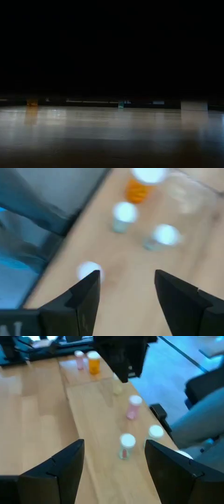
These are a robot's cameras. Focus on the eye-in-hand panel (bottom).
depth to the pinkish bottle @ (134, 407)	34 centimeters
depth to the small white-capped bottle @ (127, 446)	27 centimeters
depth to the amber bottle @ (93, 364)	54 centimeters
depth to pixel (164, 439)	35 centimeters
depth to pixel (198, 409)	73 centimeters
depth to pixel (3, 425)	39 centimeters
